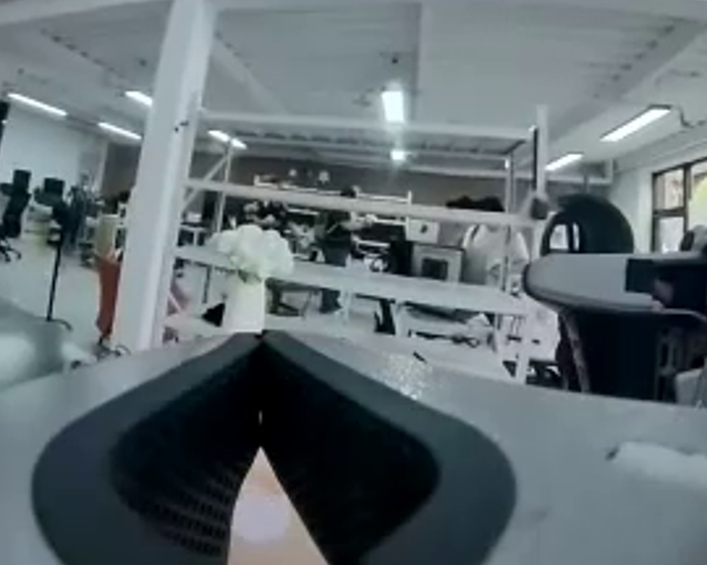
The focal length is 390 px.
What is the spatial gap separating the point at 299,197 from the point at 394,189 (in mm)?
5027

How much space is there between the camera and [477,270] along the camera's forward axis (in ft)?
8.864

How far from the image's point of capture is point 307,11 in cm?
248.9

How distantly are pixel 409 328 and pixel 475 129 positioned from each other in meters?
1.415

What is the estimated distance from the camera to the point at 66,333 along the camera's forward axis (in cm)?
247.8

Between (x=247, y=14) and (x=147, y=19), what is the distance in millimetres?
981

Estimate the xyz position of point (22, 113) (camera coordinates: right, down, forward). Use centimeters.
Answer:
(-461.6, -204.5, 395.5)

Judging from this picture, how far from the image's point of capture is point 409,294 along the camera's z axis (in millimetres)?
2108

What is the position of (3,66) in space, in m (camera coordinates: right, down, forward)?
(-4.373, -2.396, 3.203)

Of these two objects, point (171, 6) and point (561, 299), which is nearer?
point (561, 299)

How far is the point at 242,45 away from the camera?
3142 millimetres

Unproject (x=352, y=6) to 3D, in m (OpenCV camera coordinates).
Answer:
(0.074, -1.933, 2.381)

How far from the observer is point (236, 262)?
2.046 ft

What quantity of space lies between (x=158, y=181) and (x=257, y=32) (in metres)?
1.834

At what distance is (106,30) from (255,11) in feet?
5.509

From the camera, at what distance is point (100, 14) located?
206.0 centimetres

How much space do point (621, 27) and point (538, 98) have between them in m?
1.475

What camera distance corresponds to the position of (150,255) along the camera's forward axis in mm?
2082

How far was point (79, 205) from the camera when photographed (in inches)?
107.86
